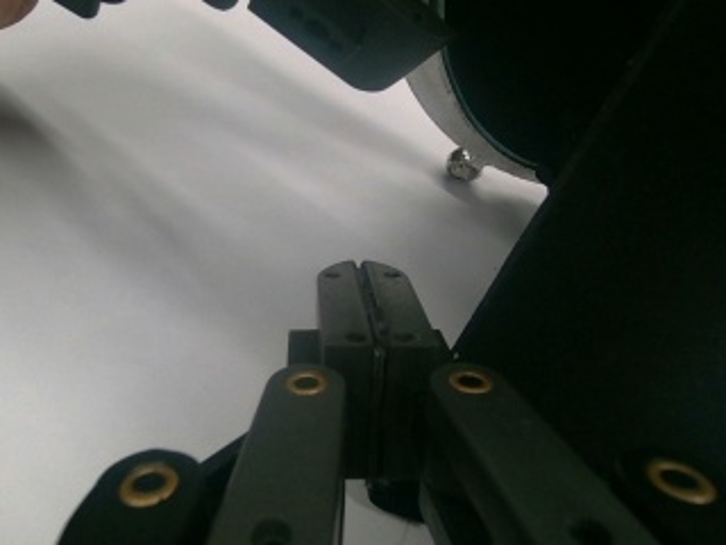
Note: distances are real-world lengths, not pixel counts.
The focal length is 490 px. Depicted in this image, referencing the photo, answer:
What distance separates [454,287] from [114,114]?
0.13 m

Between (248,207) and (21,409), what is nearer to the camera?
(21,409)

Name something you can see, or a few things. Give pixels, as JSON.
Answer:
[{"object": "black back panel", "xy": [654, 284]}]

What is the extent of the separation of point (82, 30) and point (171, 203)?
10.7 centimetres

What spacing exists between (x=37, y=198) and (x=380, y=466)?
128 mm

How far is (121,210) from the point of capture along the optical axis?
0.464ft

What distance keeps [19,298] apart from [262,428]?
9.8 centimetres

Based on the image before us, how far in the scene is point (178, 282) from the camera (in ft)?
0.43

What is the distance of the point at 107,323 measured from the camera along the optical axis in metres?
0.12

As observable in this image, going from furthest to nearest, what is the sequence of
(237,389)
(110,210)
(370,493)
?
(110,210), (237,389), (370,493)

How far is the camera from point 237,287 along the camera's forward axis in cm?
13.3

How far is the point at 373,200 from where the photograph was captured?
0.16m

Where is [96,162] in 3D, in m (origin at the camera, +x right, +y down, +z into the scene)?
(-0.086, -0.035, 0.151)

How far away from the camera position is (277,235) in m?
0.15

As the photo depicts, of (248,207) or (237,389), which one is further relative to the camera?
(248,207)

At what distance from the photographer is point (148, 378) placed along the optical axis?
0.11m

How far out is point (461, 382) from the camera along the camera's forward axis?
6.9 cm

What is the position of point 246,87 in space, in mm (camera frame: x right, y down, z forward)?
(-45, -71, 187)
